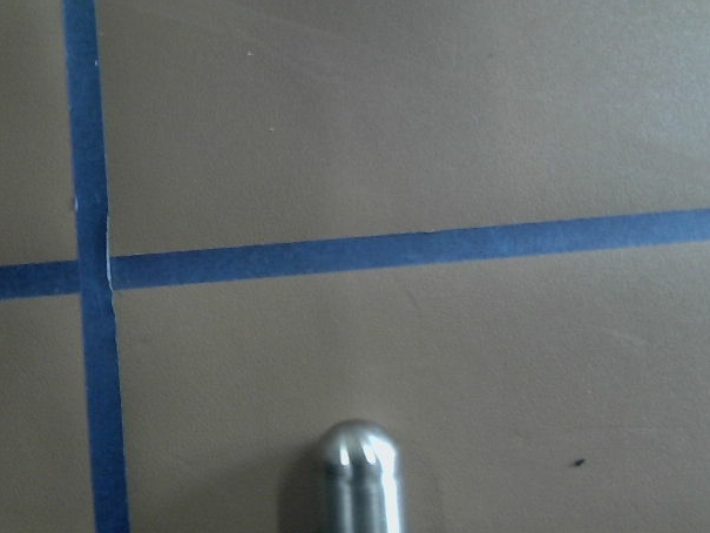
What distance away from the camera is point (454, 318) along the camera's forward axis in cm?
16.3

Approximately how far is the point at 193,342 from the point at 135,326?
0.02m

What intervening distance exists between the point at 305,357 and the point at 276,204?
0.152ft

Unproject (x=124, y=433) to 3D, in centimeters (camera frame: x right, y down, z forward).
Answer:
(-6.6, 4.8, 15.6)

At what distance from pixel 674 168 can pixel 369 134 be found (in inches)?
3.73

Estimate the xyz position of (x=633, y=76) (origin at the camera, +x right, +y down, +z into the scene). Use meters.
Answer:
(0.086, -0.059, 0.171)

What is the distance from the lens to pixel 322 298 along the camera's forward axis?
16.2 centimetres

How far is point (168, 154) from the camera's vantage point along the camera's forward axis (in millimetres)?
163

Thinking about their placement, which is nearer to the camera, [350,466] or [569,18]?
[350,466]

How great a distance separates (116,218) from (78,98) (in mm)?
39

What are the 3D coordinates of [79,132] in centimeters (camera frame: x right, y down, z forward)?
(-8.2, -4.0, 16.3)

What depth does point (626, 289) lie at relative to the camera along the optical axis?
0.17 metres

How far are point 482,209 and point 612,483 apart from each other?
0.09 metres

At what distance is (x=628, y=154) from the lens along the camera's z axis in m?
0.17

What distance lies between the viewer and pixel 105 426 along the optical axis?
15.6 centimetres

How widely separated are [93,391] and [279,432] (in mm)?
55

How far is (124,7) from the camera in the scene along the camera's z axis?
166 mm

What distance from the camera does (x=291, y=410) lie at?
0.521 ft

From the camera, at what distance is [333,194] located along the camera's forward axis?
164 mm
